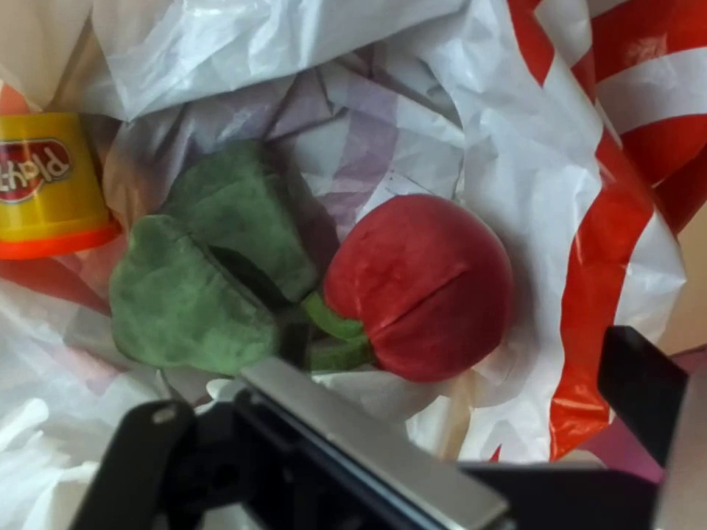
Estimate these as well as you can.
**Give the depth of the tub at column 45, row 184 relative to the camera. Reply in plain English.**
About 21.7 cm.

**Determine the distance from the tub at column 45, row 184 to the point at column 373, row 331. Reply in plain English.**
Close to 14.4 cm.

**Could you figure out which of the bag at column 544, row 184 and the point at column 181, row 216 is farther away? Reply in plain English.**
Probably the point at column 181, row 216.

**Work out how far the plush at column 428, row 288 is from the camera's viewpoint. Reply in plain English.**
Looks like 20.5 cm.

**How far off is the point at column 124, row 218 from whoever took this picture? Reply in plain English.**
Somewhere near 24.9 cm.

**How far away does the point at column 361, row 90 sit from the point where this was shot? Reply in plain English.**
I'd estimate 22.6 cm.

